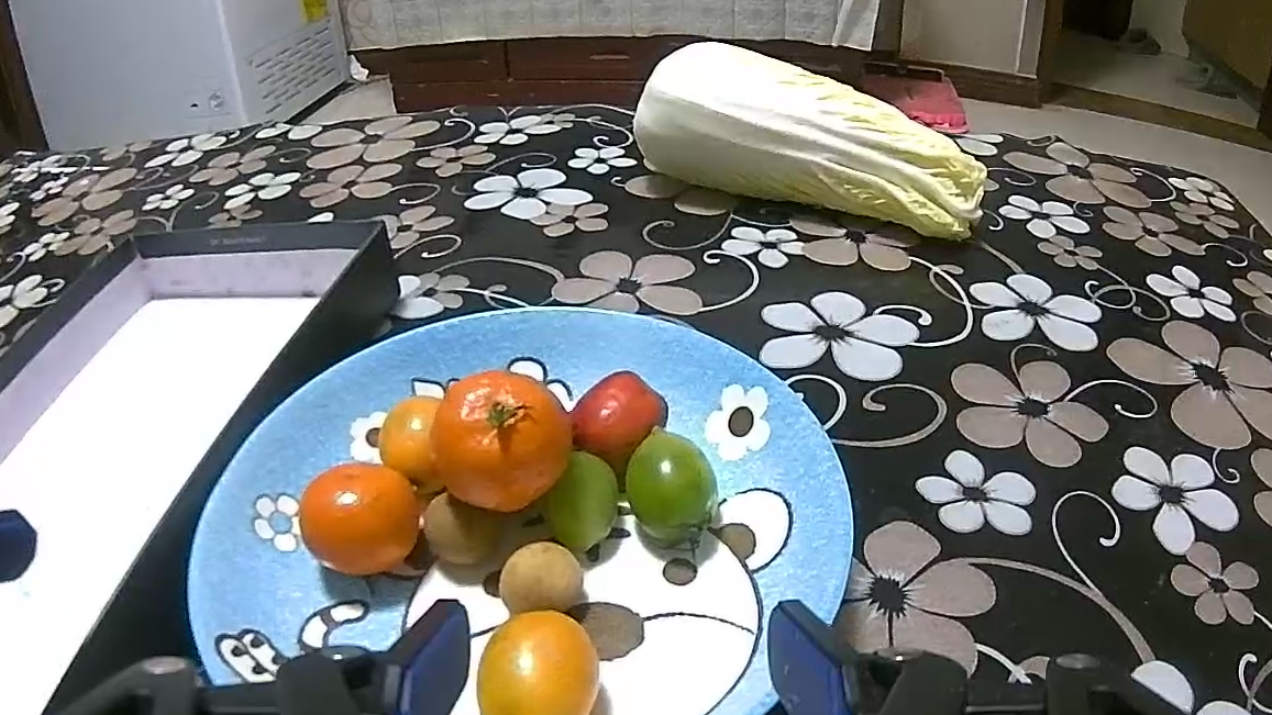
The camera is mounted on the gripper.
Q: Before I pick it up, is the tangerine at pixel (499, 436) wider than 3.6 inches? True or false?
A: False
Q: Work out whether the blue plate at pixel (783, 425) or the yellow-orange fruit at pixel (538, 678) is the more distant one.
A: The blue plate
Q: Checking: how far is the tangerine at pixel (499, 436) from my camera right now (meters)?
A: 0.23 meters
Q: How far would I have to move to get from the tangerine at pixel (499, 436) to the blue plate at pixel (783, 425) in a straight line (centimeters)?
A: 10 centimeters
